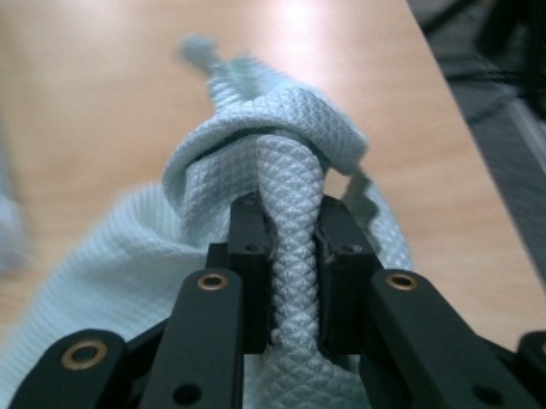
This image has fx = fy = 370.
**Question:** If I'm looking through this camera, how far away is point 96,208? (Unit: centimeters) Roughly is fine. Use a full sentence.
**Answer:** Point 96,208 is at a depth of 17 centimeters.

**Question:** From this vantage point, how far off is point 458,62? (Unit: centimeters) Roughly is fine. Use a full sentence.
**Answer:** The camera is separated from point 458,62 by 138 centimeters.

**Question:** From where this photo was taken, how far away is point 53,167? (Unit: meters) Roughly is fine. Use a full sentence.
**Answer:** The estimated depth of point 53,167 from the camera is 0.19 meters.

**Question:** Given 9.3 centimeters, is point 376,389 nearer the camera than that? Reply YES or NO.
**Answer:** YES

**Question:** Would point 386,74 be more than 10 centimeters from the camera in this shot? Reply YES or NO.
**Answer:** YES

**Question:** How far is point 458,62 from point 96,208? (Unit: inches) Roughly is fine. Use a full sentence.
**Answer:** Point 458,62 and point 96,208 sit about 60 inches from each other.

